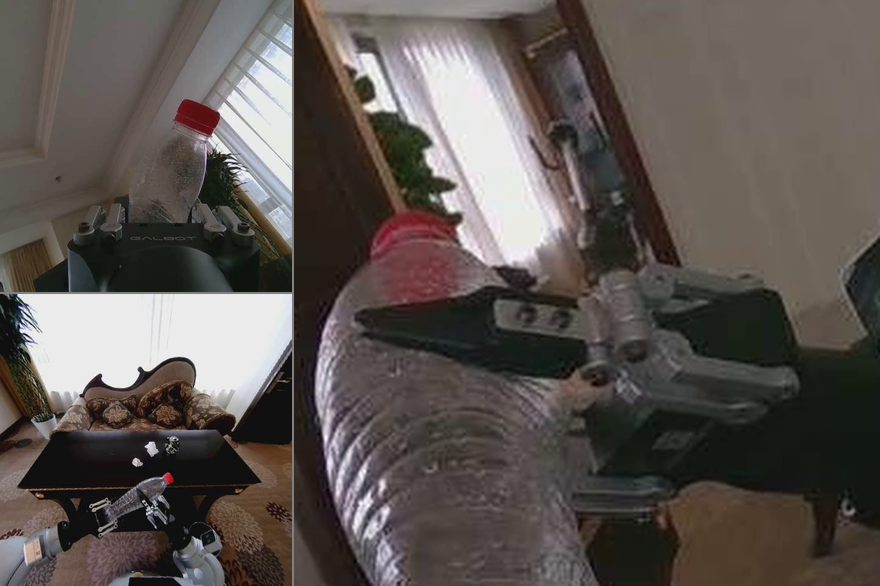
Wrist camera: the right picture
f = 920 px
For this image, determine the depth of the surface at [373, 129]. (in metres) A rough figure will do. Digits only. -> 3.4
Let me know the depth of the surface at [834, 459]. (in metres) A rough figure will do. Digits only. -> 0.3
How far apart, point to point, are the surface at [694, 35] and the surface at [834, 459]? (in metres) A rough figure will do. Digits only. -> 2.3
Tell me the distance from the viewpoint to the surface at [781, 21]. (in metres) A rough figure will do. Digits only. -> 2.4
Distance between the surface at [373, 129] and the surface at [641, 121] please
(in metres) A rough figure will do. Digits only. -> 1.3
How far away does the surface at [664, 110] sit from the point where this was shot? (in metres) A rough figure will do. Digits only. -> 2.5
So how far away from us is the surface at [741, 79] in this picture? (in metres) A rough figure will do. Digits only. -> 2.5
